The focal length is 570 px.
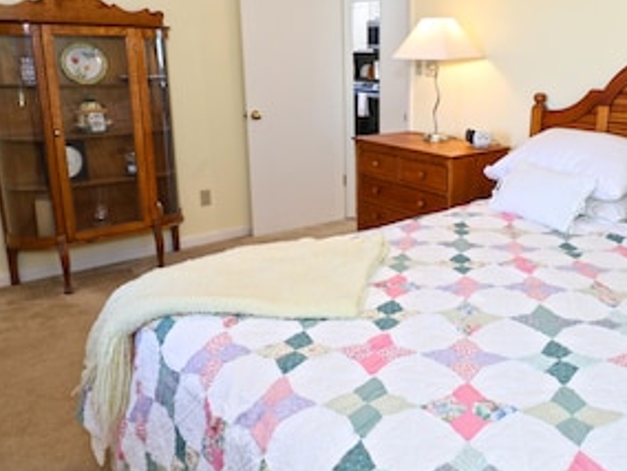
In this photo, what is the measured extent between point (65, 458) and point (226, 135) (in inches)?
96.6

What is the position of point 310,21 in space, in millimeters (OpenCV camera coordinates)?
(-2, -1569, 4119)

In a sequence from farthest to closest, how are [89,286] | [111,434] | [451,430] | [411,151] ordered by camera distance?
[89,286] > [411,151] > [111,434] > [451,430]

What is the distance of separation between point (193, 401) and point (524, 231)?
1324 millimetres

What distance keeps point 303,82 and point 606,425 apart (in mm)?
3614

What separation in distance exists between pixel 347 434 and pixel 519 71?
98.9 inches

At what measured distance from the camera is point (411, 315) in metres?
1.46

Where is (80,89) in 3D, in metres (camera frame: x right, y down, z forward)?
(-1.29, -0.85, 3.52)

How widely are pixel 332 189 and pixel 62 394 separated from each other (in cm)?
252

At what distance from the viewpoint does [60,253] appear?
351cm

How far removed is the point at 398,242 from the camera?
2022 mm

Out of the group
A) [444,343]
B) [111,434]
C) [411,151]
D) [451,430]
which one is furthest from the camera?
[411,151]

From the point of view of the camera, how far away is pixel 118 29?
135 inches

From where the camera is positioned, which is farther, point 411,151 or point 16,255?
point 16,255

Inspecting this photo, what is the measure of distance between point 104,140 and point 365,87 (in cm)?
325

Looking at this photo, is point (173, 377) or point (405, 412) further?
point (173, 377)

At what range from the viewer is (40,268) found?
12.6 ft

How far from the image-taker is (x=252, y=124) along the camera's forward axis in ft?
13.5

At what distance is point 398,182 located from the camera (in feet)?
10.4

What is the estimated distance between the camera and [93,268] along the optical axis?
3.94m

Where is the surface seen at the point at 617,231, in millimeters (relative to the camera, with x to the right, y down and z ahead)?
(1158, -16, 2017)

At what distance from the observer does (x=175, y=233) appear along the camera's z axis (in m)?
4.13

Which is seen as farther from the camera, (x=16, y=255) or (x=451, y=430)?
(x=16, y=255)
